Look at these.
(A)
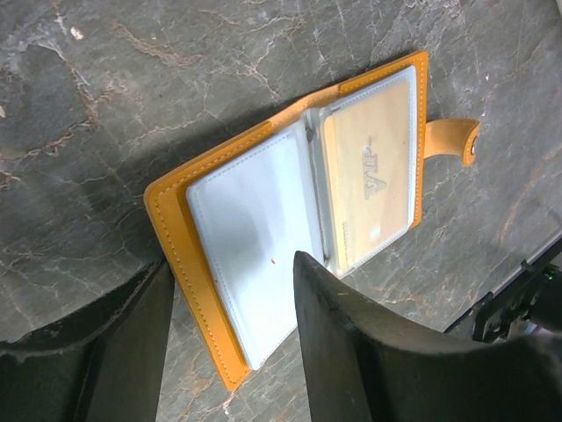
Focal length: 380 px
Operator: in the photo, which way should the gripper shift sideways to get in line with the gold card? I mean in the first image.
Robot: Right.
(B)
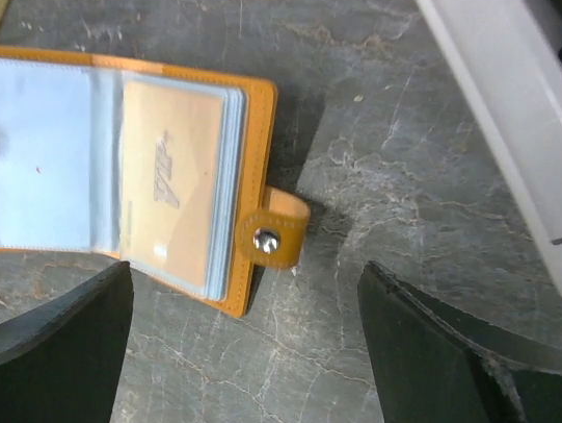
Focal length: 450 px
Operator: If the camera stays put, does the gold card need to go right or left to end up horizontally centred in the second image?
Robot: Right.
